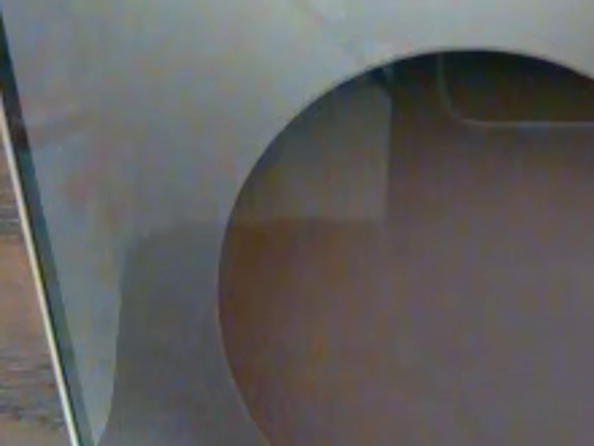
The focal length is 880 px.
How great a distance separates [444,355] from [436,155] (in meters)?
0.02

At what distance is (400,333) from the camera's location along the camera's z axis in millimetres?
85

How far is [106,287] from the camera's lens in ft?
0.30

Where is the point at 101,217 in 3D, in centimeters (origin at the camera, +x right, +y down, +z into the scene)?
(-1.8, 0.0, 8.9)

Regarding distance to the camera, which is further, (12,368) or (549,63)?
(12,368)

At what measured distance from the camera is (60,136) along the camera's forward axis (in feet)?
0.29

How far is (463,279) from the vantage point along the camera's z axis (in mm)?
82

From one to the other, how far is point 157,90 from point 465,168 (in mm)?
28

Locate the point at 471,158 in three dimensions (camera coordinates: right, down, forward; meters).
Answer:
(0.016, -0.006, 0.080)

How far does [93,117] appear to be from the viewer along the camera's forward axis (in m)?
0.09

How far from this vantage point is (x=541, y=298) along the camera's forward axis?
8.1 cm

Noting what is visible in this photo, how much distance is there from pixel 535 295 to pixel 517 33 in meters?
0.02

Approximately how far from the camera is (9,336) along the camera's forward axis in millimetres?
95

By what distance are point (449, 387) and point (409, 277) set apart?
0.01m

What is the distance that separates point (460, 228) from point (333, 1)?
0.02m

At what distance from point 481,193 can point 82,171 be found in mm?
37

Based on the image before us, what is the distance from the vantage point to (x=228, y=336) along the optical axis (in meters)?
0.09

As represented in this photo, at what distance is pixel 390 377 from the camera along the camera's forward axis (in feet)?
0.28

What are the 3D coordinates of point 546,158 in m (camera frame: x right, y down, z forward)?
(0.023, -0.006, 0.078)
